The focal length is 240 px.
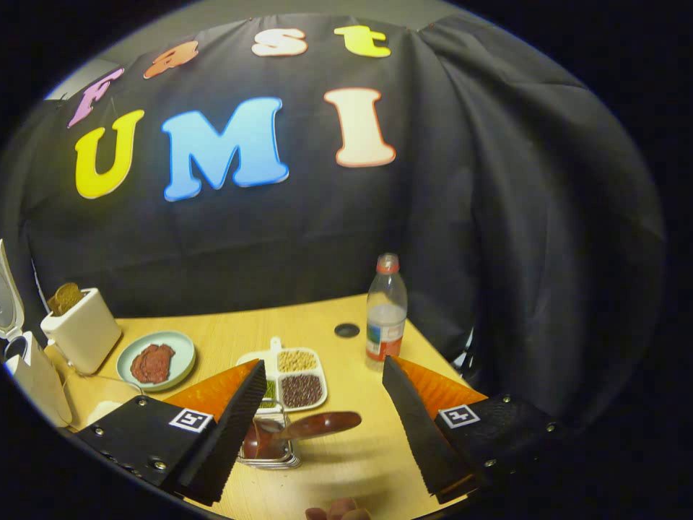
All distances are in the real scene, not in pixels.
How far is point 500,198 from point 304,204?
1.751ft

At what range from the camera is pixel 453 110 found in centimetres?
54.8

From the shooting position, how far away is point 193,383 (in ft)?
0.996

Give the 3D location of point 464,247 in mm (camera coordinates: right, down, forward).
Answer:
(352, -44, 625)

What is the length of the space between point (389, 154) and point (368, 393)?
66.0cm

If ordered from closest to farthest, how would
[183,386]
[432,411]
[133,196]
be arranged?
1. [432,411]
2. [183,386]
3. [133,196]

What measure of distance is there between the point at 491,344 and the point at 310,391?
542 millimetres

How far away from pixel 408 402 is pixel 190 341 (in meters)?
0.489

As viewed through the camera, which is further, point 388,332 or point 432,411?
point 388,332

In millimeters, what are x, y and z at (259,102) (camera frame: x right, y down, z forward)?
(-223, -503, 467)

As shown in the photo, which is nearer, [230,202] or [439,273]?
[230,202]

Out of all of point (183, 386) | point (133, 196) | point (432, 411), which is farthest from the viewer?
point (133, 196)

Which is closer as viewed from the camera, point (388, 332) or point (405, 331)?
point (388, 332)

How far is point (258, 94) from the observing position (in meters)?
0.460

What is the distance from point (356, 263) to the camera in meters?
0.663

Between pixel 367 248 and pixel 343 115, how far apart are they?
0.445 m

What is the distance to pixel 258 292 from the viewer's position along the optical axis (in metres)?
0.609

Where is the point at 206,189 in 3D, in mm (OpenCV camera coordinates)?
(-358, -212, 496)

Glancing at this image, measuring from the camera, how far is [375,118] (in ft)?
1.843

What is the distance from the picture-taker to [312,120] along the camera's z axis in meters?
0.524

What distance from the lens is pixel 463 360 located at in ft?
2.149

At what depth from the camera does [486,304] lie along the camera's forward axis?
585 mm

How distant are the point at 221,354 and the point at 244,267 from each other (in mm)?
272
